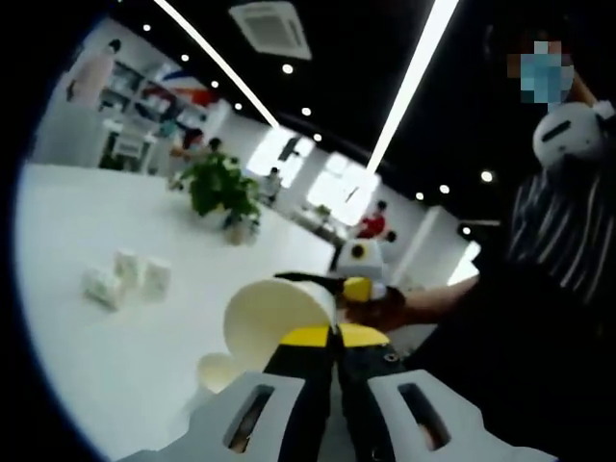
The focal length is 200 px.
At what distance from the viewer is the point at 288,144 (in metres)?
2.16

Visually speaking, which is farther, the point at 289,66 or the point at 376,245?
the point at 289,66

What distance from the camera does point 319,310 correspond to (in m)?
0.10

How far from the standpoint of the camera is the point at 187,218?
732 mm

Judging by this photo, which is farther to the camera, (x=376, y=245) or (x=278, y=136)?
(x=278, y=136)

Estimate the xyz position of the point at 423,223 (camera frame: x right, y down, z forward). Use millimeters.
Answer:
(2573, -363, 5189)

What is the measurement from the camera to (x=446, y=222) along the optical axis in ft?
16.02

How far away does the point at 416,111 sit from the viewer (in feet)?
8.07

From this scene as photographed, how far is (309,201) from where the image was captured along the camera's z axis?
210.20 inches

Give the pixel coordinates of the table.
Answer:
(115, 355)

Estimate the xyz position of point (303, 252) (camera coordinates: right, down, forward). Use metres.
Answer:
(-0.166, 0.099, 1.303)

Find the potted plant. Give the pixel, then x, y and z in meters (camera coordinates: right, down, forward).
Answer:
(223, 189), at (-0.400, -0.181, 0.687)

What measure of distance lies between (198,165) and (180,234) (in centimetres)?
29.2

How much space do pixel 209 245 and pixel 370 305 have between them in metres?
0.62

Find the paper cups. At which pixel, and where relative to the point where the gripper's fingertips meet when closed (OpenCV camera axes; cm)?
[274,319], offset (-2.8, -0.5, -2.0)

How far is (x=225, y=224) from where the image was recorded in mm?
850

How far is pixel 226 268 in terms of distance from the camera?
23.90 inches

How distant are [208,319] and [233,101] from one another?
680.7 cm

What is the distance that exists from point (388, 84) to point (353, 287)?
3.13 m

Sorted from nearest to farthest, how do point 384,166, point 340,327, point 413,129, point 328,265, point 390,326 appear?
point 340,327, point 390,326, point 328,265, point 413,129, point 384,166
